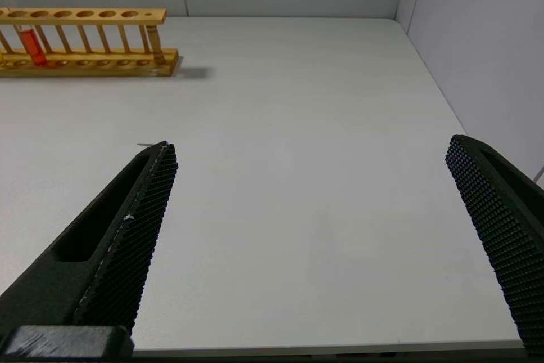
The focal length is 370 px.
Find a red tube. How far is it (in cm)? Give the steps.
Position in the image: (30, 41)
Endpoints: (25, 30), (41, 65)
Size in the image = sqrt((41 - 25)^2 + (65 - 30)^2) = 38 px
True size: about 5.3 cm
Distance from the camera = focal length * true size / size in the image = 370 * 5.3 / 38 = 51.6 cm
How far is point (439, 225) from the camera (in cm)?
36.6
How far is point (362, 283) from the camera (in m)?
0.300
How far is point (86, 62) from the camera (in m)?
0.545
